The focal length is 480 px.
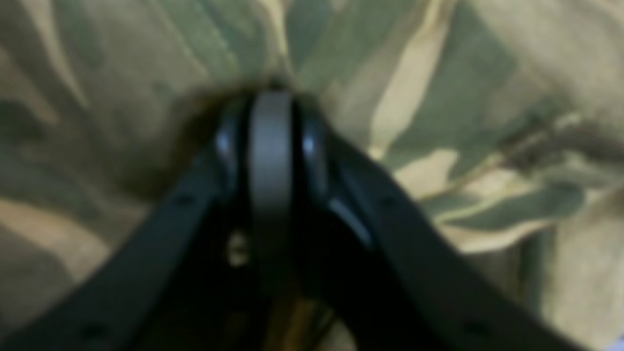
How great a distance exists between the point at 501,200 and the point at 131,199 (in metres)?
0.084

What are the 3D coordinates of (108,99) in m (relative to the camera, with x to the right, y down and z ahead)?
(-0.043, -0.016, 0.099)

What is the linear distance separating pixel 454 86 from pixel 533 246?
41mm

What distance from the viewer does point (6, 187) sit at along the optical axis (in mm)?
105

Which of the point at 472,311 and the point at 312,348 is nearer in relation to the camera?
the point at 472,311

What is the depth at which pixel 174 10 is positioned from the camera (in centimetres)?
9.6

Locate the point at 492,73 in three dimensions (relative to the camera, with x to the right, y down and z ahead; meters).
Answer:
(0.040, -0.023, 0.109)

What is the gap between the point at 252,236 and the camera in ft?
0.311

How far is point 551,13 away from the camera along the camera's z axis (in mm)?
105

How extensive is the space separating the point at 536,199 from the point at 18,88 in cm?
11.6

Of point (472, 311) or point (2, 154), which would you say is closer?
point (472, 311)

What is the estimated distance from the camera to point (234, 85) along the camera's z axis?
0.344ft

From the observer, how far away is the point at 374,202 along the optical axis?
0.270ft

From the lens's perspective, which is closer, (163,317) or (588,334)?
(163,317)

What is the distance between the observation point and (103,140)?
103mm

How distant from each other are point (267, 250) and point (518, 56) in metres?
0.068

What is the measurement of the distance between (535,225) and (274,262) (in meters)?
0.061

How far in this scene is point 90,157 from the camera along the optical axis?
0.104 metres

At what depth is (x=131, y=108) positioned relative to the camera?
0.328 ft

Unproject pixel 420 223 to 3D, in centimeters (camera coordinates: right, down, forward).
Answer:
(1.7, 0.8, 7.8)

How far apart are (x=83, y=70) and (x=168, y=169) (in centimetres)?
2.7
